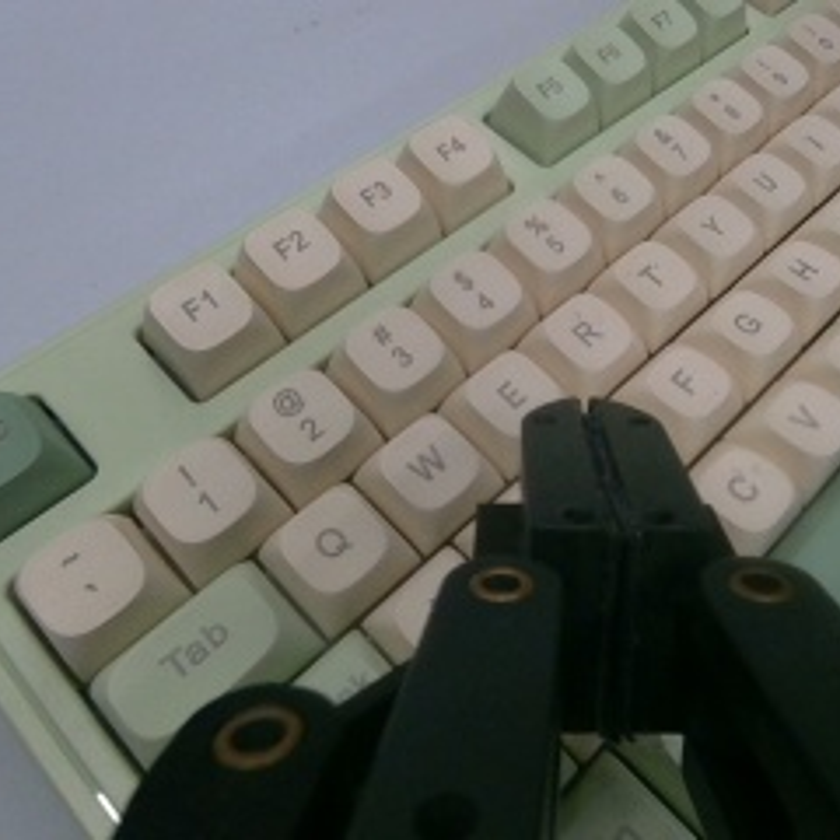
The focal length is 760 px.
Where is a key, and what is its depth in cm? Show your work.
Pixel: (99, 586)
Edges: (57, 541), (136, 639)
Apparent size = √((136 − 57)² + (639 − 541)²) = 126 px
Physical size ≈ 1.8 cm
Distance from the camera = focal length × physical size ÷ apparent size = 760 × 1.8 ÷ 126 = 10.9 cm
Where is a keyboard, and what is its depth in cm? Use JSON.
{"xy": [820, 222], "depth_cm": 15.5}
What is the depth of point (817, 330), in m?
0.144
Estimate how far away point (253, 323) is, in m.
0.128
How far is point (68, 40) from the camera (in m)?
0.226
